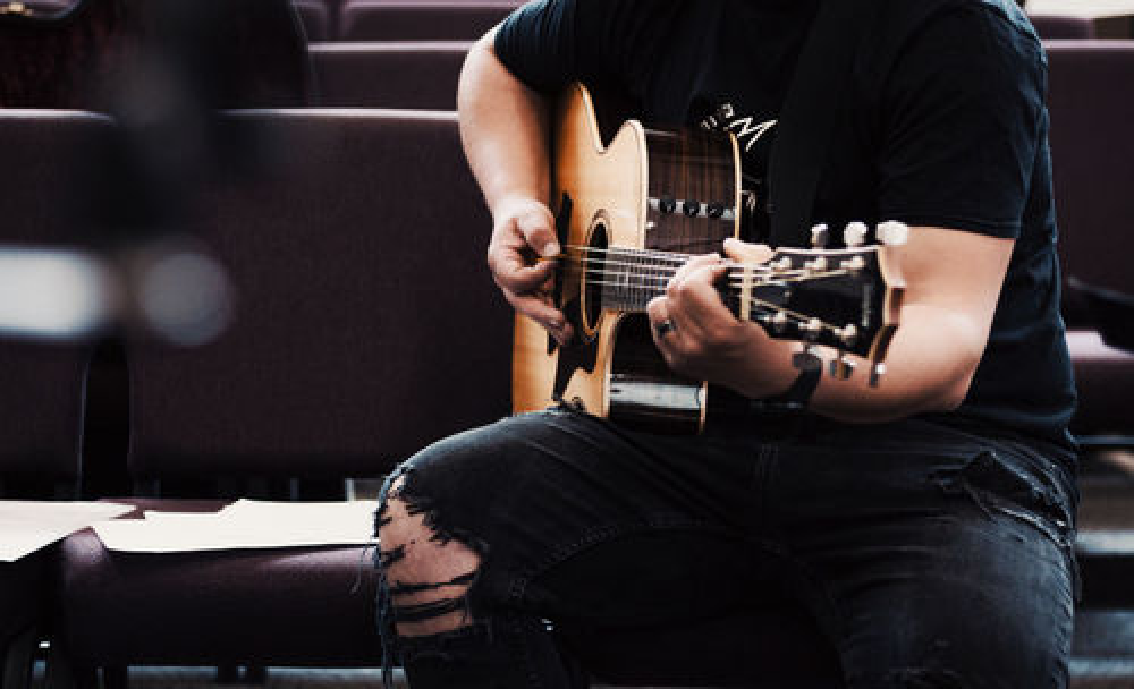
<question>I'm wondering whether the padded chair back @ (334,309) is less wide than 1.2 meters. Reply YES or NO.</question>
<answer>YES</answer>
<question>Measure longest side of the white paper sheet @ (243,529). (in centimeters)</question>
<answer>28.0 centimeters</answer>
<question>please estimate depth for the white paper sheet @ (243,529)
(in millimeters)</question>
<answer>2141 millimeters</answer>
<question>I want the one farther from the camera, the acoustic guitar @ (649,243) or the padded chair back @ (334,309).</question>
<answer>The padded chair back</answer>
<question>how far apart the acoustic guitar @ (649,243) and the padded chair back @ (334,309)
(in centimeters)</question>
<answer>62.8 centimeters</answer>
